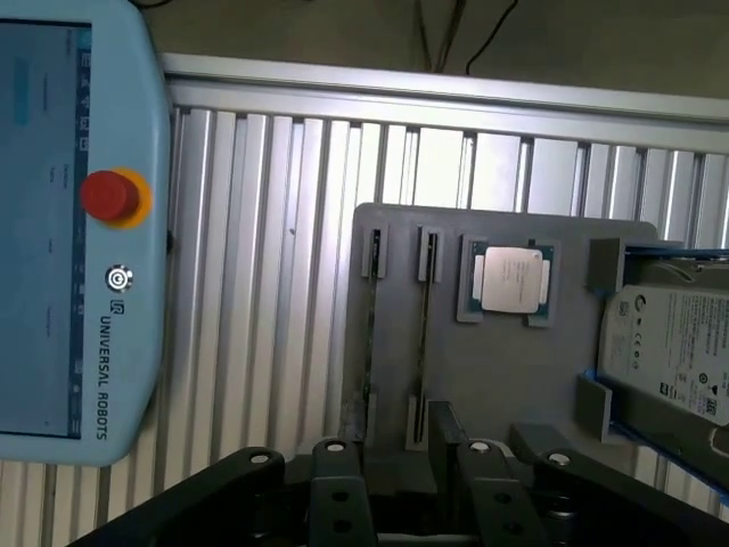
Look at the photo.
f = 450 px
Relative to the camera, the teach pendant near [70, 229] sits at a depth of 28.1 cm.
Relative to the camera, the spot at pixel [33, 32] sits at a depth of 27.4 cm.
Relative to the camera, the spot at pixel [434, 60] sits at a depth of 114.1 cm.
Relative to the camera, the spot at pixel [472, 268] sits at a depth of 29.6 cm.
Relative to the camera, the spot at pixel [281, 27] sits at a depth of 117.8 cm.
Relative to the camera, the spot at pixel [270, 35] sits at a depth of 117.9 cm.
